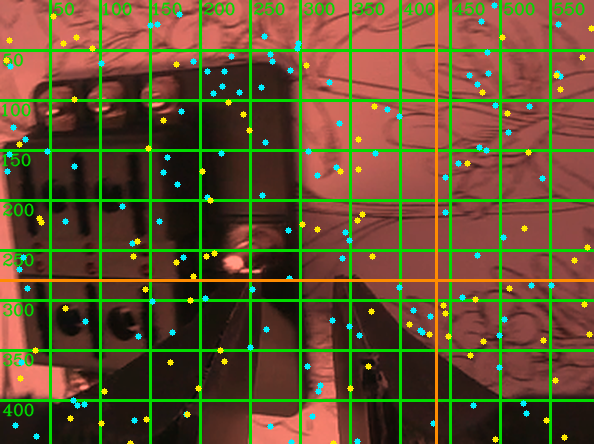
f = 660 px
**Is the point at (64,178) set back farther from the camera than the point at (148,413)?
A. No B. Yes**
B

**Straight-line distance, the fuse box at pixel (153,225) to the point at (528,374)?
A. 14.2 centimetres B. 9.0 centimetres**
B

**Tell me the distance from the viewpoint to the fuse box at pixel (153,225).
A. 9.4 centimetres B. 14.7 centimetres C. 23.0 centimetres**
B

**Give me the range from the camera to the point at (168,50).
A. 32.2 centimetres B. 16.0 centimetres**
B

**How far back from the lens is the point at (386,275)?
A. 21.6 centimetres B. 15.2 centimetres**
B

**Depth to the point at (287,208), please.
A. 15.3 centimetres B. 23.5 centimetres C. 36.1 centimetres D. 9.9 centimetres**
A

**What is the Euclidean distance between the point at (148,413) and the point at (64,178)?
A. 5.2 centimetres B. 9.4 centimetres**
B

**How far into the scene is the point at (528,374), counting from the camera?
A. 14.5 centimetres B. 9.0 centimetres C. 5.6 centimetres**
A

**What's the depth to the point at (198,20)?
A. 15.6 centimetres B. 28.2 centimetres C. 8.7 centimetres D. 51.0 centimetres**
A

